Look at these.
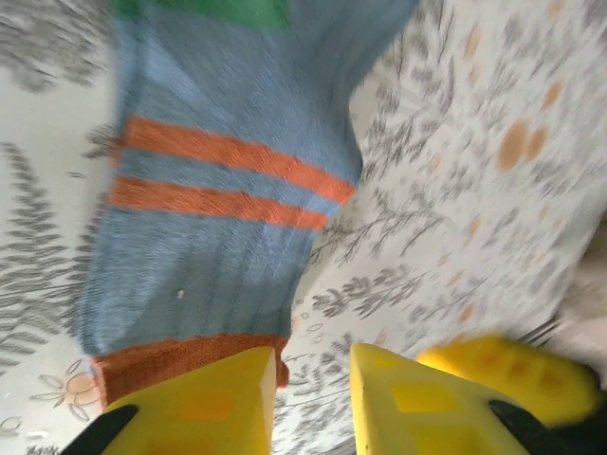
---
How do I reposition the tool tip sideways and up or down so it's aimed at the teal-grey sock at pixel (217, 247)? The offset is 3.7 centimetres to the left and 0.2 centimetres up.
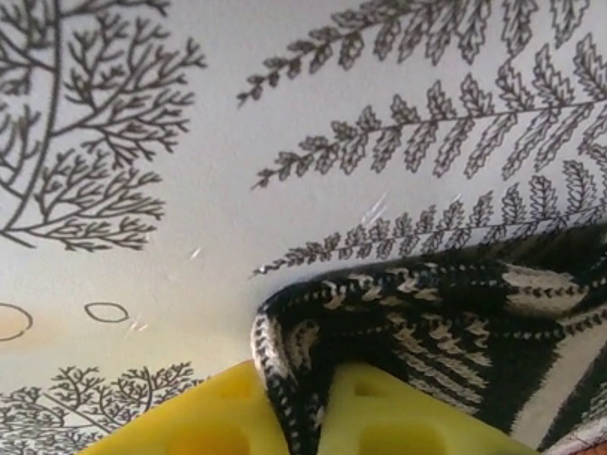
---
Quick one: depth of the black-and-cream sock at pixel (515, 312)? The camera is 8.9 centimetres from the black-and-cream sock at pixel (515, 312).
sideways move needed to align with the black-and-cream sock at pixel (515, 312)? 3.2 centimetres to the right or so.
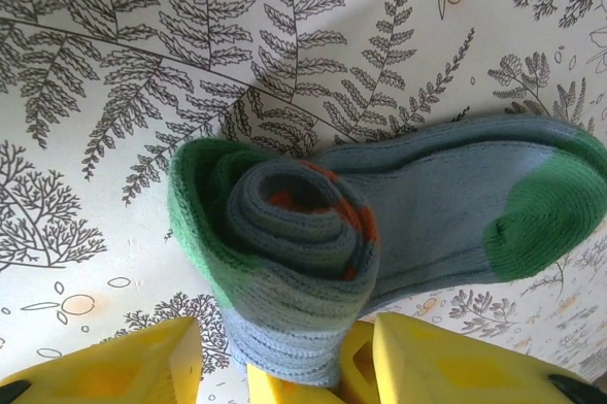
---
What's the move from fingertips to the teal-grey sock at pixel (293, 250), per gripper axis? The fingertips need to go 0.1 centimetres to the right, 1.6 centimetres up and 1.2 centimetres forward.
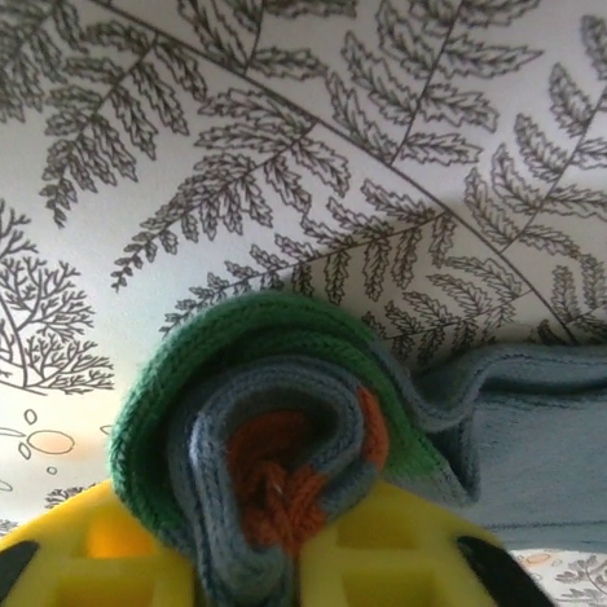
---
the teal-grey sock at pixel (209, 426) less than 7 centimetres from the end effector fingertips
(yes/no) yes
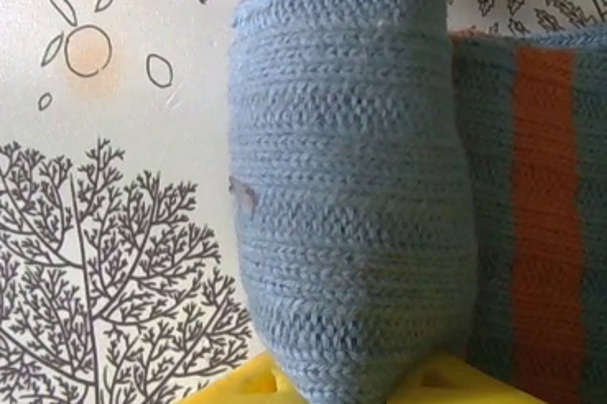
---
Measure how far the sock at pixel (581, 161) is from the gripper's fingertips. That's about 4.8 centimetres.
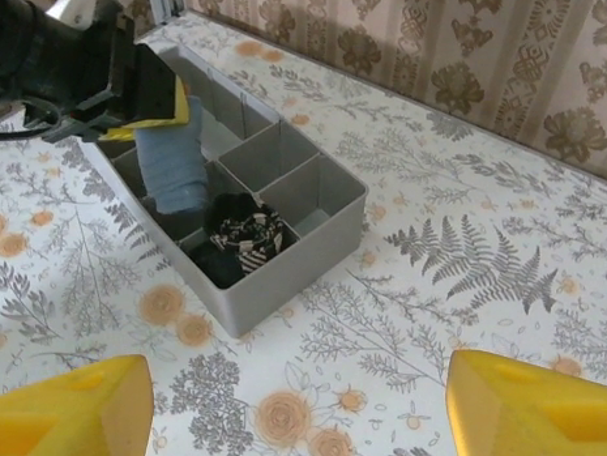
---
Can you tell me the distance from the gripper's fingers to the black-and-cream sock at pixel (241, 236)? Estimated at 30.1 centimetres.
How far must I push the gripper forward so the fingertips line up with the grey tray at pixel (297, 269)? Looks like 28.6 centimetres.
